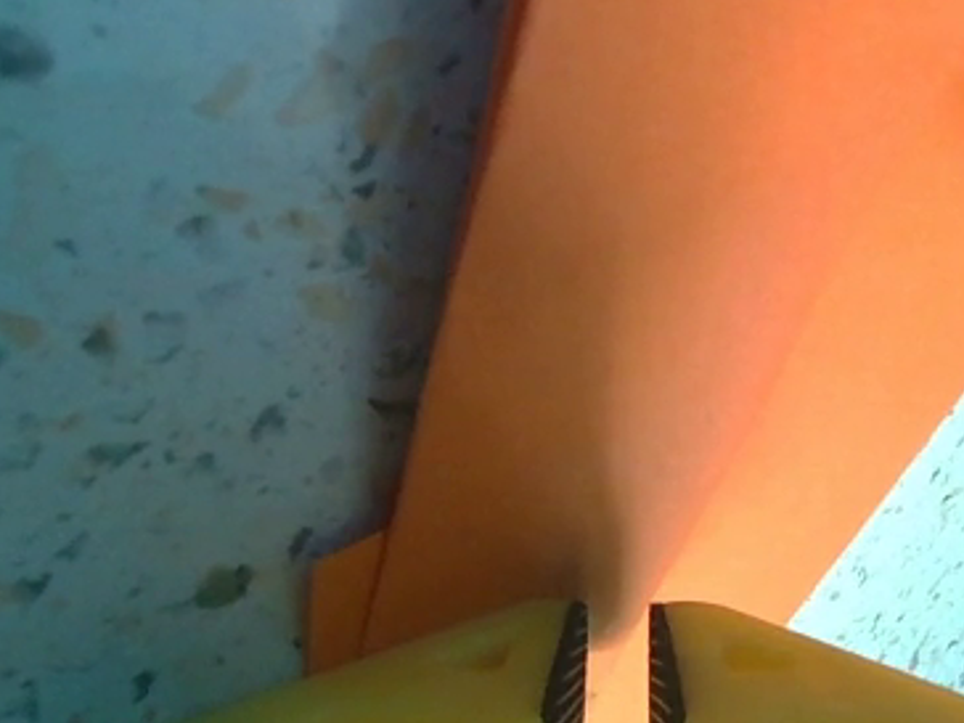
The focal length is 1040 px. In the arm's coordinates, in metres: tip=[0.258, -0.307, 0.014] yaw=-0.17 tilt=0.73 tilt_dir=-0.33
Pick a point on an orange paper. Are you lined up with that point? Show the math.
Orange paper: pixel (811, 115)
Going straight down, the gripper lands at: (599, 637)
Error right in the image ≈ 0.020 m
Error up in the image ≈ 0.046 m
Image right, in the arm's axes = (cos(yaw), sin(yaw)) = (cos(-0.17), sin(-0.17)) = (0.986, -0.169)
Image up, in the arm's axes = (-sin(yaw), cos(yaw)) = (0.169, 0.986)
Move = error right · image right + error up · image up = 0.020 · (0.986, -0.169) + 0.046 · (0.169, 0.986) = (0.027, 0.042) m
New position = tip + move = (0.258, -0.307) + (0.027, 0.042) = (0.285, -0.265) m
Distance to move = √(0.027² + 0.042²) = 0.050 m
Lined up (within 0.02 m)? 0.050 ≥ 0.02, so no
